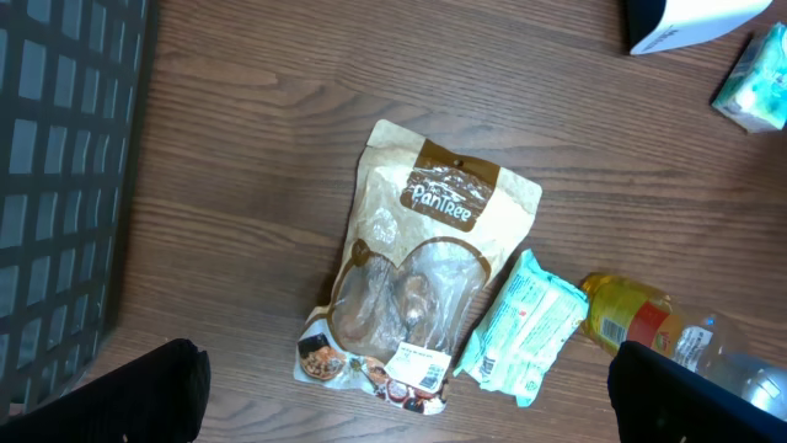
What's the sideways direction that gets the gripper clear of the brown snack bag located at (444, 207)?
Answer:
Left
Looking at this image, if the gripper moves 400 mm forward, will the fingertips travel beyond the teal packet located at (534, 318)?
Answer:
Yes
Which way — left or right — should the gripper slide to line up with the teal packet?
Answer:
Right
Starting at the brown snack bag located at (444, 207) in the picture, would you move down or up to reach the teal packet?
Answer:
Down
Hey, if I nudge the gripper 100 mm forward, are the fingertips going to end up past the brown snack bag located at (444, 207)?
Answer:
No
